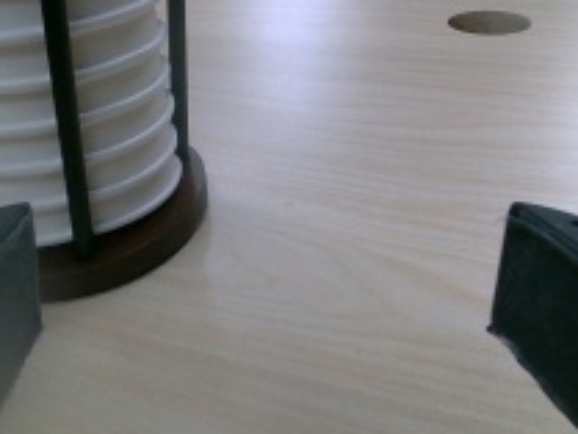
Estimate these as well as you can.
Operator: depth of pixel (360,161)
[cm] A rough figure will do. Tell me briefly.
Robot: About 26 cm from the camera.
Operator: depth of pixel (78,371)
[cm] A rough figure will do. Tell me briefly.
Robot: About 17 cm from the camera.
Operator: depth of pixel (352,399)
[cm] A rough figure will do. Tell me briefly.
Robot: About 16 cm from the camera.
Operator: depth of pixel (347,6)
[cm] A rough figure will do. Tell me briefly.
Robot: About 44 cm from the camera.
